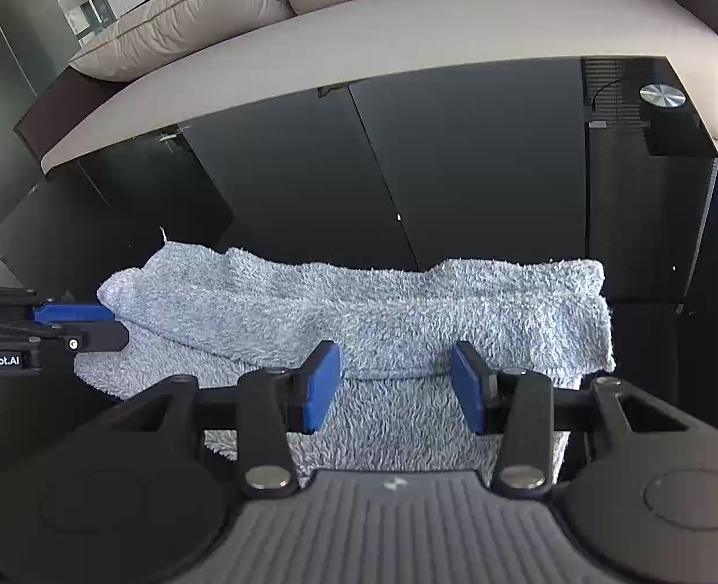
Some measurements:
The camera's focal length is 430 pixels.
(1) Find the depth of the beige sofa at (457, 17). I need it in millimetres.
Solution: around 577 mm
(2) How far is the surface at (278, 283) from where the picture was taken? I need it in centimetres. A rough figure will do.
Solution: around 23 cm
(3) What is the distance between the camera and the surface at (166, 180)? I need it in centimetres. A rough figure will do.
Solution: around 44 cm
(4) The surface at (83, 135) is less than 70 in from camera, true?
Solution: yes
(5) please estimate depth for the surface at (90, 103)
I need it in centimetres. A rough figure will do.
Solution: around 139 cm
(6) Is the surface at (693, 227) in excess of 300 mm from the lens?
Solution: no
